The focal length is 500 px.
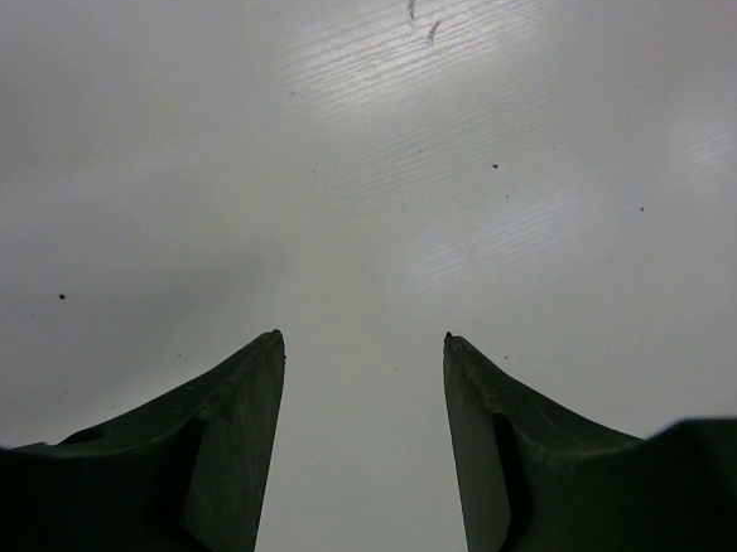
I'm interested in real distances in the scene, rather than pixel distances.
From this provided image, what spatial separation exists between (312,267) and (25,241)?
13.2cm

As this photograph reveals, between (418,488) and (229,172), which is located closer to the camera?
(229,172)

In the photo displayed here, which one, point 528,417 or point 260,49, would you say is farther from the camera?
point 260,49

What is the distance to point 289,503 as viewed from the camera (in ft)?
1.059

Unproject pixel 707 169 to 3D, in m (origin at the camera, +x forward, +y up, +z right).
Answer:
(0.327, 0.073, 0.231)

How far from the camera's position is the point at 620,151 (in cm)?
30.2

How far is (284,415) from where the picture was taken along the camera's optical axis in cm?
29.9

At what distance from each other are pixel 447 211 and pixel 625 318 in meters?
0.174

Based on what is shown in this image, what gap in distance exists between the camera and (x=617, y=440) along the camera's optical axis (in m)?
0.070

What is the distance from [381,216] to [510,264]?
9.4 centimetres

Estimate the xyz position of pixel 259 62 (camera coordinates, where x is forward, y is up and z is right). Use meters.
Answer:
(0.228, 0.098, -0.050)

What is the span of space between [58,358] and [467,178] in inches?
9.18

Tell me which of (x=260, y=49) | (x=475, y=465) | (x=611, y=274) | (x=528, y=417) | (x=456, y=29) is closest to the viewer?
(x=528, y=417)

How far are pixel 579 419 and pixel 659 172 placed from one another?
0.295 m

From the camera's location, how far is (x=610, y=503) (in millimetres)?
49

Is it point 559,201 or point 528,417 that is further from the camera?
point 559,201

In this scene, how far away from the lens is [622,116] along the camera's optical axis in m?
0.294

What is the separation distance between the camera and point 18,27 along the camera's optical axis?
0.202 m

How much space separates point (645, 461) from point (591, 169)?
11.60 inches

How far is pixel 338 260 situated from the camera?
26.9cm

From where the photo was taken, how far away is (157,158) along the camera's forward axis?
0.231m

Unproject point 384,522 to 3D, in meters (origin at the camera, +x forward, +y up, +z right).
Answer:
(0.353, -0.179, 0.011)

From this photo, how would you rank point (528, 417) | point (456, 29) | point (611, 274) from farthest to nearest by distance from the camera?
point (611, 274) → point (456, 29) → point (528, 417)
